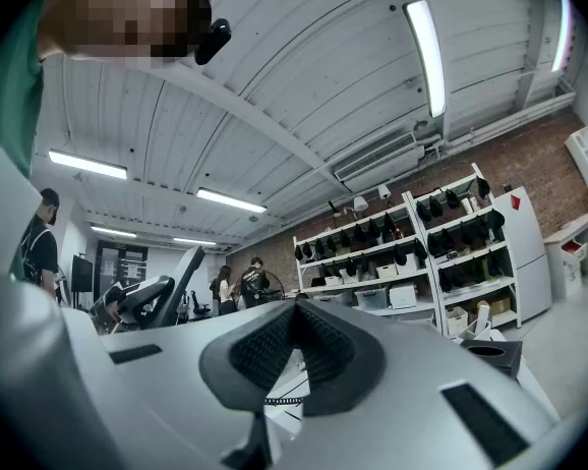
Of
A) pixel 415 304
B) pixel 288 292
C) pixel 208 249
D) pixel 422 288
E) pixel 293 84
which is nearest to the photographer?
pixel 293 84

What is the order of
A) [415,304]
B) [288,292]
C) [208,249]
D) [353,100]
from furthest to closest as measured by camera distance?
1. [208,249]
2. [288,292]
3. [415,304]
4. [353,100]

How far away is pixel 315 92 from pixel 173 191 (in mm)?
2981

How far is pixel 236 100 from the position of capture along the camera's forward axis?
121.7 cm

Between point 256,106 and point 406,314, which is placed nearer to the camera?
point 256,106

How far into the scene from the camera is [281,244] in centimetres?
444.6

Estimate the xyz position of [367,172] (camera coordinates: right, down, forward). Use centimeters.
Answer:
(123.0, -103.5, 229.4)

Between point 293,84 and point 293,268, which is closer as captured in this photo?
point 293,84

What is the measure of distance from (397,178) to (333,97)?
6.113 ft

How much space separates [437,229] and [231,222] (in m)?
4.633

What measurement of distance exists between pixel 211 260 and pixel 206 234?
5.782ft

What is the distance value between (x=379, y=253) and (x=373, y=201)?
1.025 m

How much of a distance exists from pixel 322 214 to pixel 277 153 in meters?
1.881

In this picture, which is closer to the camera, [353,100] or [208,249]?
[353,100]

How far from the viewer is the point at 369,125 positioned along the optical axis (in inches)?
68.59

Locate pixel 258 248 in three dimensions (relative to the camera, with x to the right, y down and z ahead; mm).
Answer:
(-1192, 471, 5158)

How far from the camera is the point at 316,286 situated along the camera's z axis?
113.19 inches

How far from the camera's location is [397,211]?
193.8cm

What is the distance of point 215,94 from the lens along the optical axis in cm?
105.2

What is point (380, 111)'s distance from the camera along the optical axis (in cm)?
150.1

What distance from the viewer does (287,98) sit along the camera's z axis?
133.7cm

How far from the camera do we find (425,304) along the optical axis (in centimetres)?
149.1

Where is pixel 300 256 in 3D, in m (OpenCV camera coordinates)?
(0.126, 0.420, 2.933)
